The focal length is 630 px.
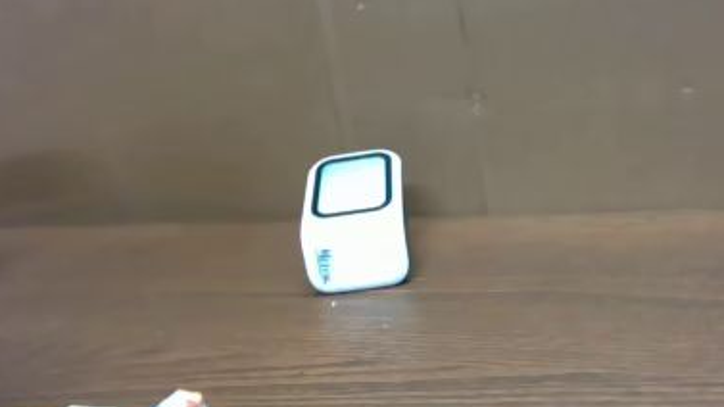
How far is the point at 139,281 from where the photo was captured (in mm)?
657

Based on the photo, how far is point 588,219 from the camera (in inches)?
23.05

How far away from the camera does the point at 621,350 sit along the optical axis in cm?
39.3

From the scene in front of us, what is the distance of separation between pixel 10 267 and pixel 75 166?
159 mm

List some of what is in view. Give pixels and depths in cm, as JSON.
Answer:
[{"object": "scanner", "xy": [356, 221], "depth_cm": 52.9}]

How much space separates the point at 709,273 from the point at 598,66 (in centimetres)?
20.6

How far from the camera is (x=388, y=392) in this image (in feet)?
1.325

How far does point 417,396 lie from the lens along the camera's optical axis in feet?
1.297

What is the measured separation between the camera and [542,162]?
0.598 meters

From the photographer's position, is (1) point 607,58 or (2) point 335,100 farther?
(2) point 335,100

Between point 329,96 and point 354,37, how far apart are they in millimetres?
70

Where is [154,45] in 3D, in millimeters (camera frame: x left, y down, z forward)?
(229, -176, 731)

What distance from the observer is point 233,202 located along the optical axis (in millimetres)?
776

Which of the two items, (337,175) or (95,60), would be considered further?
(95,60)

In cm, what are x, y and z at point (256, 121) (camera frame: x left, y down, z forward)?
(11.5, -9.0, 71.4)

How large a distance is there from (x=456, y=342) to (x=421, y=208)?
0.248 meters

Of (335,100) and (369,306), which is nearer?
(369,306)

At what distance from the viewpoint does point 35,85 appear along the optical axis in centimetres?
82.9
